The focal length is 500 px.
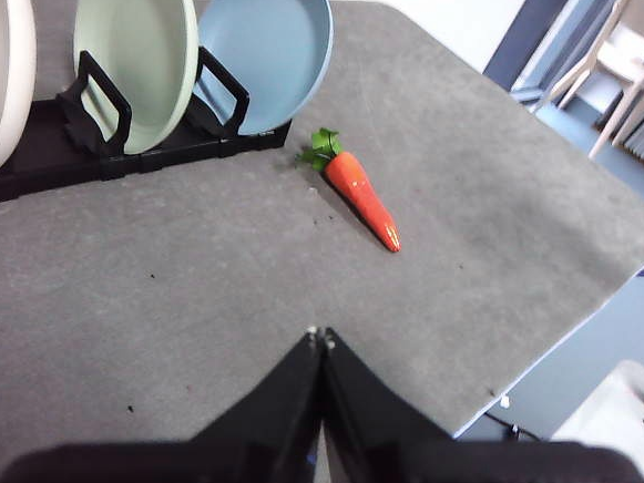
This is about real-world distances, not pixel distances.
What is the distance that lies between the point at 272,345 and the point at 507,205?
45.4 centimetres

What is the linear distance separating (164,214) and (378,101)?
45.4cm

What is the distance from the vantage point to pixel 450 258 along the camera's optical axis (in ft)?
1.99

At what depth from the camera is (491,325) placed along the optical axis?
0.55 meters

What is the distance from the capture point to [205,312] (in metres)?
0.43

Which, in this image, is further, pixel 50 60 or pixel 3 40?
pixel 50 60

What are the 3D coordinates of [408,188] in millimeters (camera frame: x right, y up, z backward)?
(117, 71, -679)

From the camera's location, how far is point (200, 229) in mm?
500

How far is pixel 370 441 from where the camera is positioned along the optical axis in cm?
7.7

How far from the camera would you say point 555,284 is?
25.24 inches

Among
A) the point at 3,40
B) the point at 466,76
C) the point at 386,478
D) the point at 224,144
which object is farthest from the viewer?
the point at 466,76

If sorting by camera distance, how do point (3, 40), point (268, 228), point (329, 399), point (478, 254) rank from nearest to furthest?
1. point (329, 399)
2. point (3, 40)
3. point (268, 228)
4. point (478, 254)

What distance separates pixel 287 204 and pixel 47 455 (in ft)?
1.71

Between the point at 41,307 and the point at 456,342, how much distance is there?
0.38 metres

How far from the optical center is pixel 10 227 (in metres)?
0.43

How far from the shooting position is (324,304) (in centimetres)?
48.6

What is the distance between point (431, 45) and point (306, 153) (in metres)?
0.59

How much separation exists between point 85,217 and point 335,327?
0.25 m

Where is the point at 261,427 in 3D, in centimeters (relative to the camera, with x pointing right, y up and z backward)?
(-1.0, -3.0, -8.2)

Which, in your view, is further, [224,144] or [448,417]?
[224,144]

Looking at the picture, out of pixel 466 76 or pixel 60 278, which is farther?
pixel 466 76

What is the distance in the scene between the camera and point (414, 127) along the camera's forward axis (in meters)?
0.80

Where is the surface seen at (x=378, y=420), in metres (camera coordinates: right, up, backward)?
(0.009, -0.030, -0.084)
